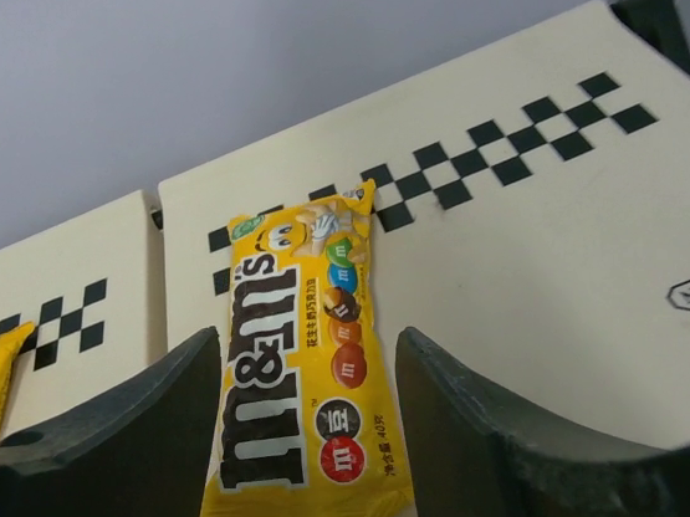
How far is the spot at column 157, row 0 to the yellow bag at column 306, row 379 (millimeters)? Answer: Looks like 263 mm.
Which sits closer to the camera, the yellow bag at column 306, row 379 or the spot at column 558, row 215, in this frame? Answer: That would be the yellow bag at column 306, row 379.
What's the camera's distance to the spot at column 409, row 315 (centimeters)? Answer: Roughly 18.8 cm.
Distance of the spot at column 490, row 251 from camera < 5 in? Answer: no
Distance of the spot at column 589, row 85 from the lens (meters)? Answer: I'd say 0.227 m.
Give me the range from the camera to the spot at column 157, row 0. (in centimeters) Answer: 31.2 cm from the camera.
